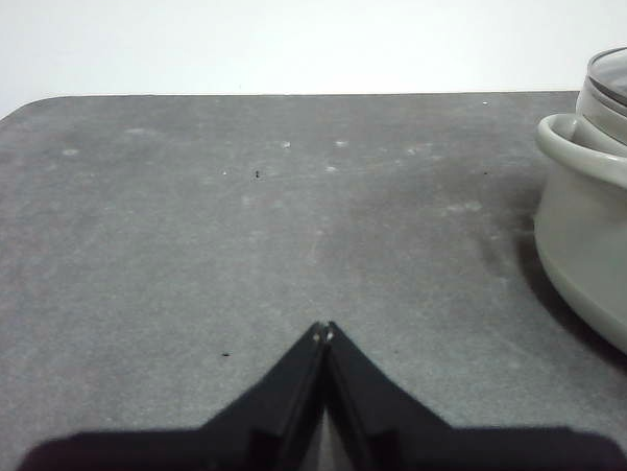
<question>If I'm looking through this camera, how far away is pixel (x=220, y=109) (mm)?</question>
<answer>About 677 millimeters.</answer>
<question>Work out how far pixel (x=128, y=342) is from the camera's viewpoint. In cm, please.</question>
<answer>About 29.2 centimeters.</answer>
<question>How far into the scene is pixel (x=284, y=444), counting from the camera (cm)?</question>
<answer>About 7.5 centimeters.</answer>
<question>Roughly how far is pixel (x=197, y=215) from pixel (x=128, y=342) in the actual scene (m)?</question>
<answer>About 0.153 meters.</answer>
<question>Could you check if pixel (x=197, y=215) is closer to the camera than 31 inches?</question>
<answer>Yes.</answer>
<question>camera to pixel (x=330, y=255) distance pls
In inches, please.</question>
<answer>About 14.5 inches.</answer>
